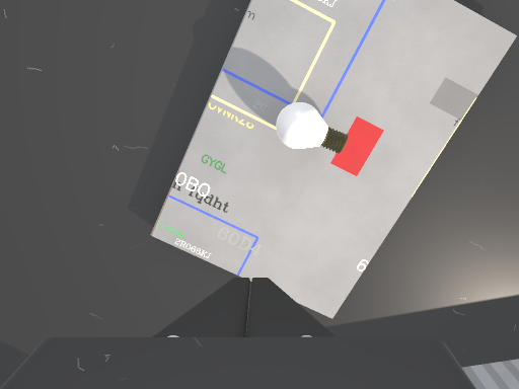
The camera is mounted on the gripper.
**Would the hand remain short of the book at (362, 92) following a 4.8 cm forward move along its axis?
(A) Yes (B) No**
(A)

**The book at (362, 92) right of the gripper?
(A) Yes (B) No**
(A)

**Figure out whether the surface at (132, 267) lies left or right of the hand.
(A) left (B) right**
(A)

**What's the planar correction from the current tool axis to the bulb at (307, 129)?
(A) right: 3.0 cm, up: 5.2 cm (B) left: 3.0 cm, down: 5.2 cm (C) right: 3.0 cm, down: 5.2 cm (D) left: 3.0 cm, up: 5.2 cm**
(A)

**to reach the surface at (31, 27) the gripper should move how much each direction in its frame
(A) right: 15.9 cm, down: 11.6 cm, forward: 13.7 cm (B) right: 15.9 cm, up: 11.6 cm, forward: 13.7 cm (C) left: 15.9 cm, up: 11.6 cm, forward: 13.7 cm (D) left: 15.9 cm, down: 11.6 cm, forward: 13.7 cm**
(C)

